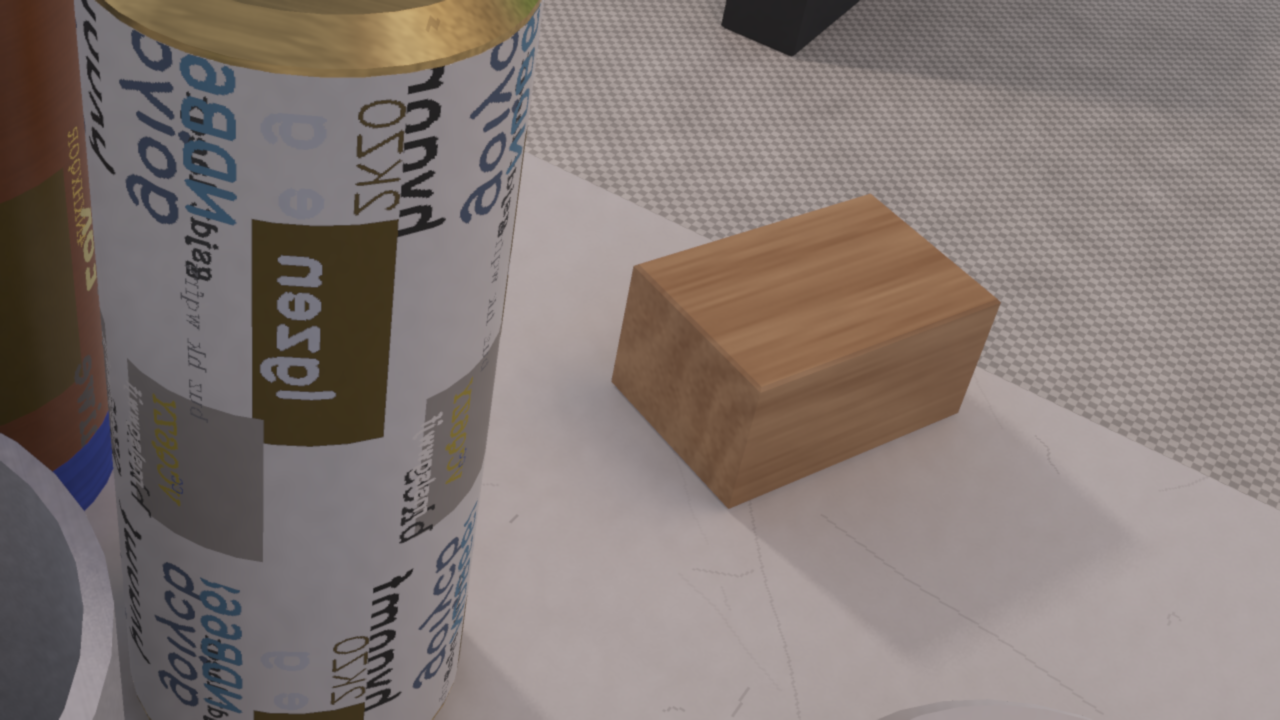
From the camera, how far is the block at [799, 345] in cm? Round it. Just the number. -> 30
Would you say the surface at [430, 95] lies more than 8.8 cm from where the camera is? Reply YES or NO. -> YES.
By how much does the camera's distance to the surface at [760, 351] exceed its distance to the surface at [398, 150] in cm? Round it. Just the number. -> 12
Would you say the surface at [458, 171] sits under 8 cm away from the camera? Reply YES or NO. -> NO.
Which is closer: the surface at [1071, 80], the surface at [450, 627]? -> surface at [450, 627]
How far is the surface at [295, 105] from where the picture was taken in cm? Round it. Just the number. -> 16
